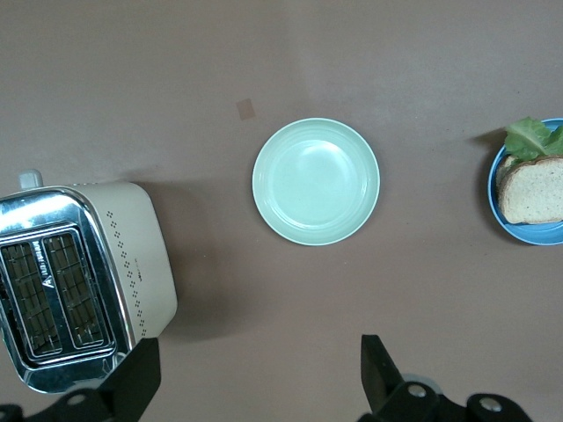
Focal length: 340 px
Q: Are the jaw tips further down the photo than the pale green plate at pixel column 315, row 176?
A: Yes.
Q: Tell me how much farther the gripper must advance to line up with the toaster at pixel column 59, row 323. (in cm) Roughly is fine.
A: 23 cm.
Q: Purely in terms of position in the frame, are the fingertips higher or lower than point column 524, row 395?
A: The fingertips are higher in the frame.
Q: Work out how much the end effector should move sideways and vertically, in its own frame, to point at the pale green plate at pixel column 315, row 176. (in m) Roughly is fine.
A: In the gripper frame, pointing the fingers straight at the pale green plate at pixel column 315, row 176 calls for a shift of 0.06 m right and 0.09 m up.
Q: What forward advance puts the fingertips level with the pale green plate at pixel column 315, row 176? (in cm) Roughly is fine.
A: 39 cm ahead.
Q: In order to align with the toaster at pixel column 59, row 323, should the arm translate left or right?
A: Left.
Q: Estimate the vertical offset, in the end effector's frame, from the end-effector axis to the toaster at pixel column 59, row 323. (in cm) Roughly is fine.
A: For the arm to point straight at the toaster at pixel column 59, row 323, its up/down shift in gripper coordinates is 9 cm down.
